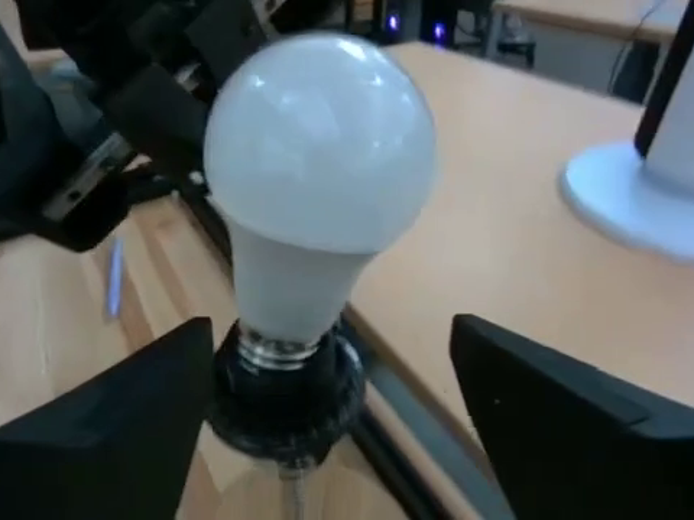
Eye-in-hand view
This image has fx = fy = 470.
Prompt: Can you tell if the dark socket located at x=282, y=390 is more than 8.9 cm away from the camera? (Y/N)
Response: Y

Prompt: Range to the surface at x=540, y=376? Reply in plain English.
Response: Around 8.1 cm.

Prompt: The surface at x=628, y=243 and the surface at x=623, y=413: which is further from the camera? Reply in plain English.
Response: I think the surface at x=628, y=243.

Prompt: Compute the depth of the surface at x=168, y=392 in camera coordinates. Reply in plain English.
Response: It's roughly 7.5 cm from the lens.

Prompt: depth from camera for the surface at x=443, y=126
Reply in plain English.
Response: Approximately 84.1 cm.

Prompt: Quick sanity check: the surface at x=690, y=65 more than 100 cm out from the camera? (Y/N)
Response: N

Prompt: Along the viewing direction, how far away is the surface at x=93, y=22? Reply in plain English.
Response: Maybe 18.2 cm.

